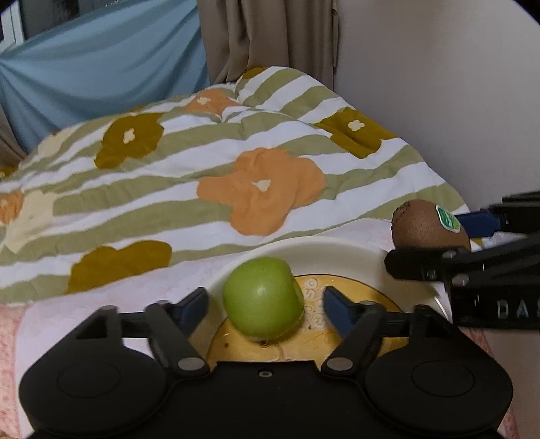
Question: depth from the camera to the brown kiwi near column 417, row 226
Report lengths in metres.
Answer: Roughly 0.123 metres from the viewpoint.

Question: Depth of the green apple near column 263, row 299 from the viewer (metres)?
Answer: I'd estimate 0.137 metres.

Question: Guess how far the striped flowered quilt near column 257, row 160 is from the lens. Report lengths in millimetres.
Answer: The depth is 589 millimetres.

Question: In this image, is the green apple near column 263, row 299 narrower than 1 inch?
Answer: No.

